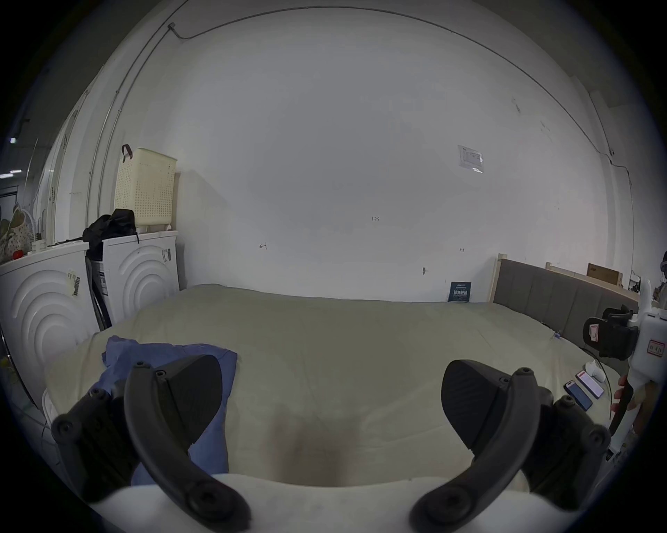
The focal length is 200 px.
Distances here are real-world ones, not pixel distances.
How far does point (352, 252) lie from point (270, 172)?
2.214 feet

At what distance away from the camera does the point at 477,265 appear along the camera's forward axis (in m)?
1.13

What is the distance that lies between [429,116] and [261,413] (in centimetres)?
163.5

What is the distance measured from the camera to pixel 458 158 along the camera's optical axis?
1.00 metres

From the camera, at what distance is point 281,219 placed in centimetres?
108.6

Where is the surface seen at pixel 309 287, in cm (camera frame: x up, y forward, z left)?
(-12.1, 115.2, 14.3)

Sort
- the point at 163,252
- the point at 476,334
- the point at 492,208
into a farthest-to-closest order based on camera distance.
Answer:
the point at 492,208
the point at 163,252
the point at 476,334

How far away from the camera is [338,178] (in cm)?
104.1

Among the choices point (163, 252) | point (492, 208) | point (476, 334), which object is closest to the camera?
point (476, 334)

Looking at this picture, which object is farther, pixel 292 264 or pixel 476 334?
pixel 292 264

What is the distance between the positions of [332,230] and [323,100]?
2.756ft

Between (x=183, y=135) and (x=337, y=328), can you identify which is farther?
(x=183, y=135)

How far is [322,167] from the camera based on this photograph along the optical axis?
1026mm

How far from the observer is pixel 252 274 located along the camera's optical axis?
1.15 metres

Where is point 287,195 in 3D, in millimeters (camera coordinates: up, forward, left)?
(411, 1059, 265)

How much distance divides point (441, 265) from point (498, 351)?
2.294 feet

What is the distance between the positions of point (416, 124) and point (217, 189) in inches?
52.44

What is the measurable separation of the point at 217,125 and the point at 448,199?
1600 mm

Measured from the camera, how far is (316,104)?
0.94m

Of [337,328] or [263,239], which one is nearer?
[337,328]

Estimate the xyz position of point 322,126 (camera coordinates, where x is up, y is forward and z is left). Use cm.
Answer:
(83.5, 97.0, 6.5)

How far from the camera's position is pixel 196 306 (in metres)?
0.77

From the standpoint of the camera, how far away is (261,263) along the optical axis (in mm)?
1134
